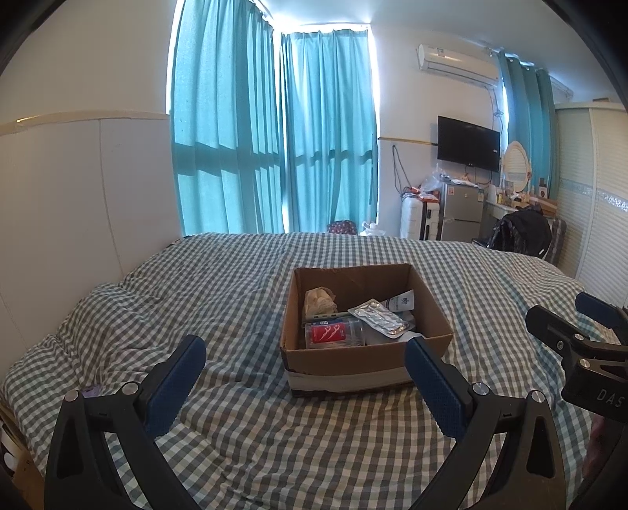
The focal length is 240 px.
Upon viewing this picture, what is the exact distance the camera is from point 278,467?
0.205 meters

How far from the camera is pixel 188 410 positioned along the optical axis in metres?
0.261

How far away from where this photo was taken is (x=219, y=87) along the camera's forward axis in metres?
0.996

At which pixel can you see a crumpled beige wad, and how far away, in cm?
[320, 300], 40.2 cm

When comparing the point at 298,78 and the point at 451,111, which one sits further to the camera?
the point at 298,78

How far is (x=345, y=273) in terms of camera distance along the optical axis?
41.9cm

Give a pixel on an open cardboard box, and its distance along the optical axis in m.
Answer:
(353, 369), 0.270 m

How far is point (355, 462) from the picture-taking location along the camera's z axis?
20.0cm

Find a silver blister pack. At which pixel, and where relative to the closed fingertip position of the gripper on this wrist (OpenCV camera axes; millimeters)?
[379,317], offset (116, 40, 228)

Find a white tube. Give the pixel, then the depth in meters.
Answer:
[402, 303], 0.374 meters

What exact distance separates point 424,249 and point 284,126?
2.007 meters

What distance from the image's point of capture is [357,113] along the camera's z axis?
77.23 inches

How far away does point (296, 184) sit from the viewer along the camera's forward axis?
7.614 feet

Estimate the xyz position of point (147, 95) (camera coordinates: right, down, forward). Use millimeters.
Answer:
(-534, -591, 528)

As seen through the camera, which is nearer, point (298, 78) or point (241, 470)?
point (241, 470)

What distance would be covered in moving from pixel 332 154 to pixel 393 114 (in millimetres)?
741

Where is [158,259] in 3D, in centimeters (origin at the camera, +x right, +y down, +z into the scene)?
(-45.3, -2.9, 65.2)

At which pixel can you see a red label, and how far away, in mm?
(334,334), 343 mm

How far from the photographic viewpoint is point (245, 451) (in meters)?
0.223

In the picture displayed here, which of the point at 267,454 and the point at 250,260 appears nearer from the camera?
the point at 267,454

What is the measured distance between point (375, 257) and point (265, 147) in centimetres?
154.1

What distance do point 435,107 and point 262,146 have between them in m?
1.663

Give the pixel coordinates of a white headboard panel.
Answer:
(79, 188)
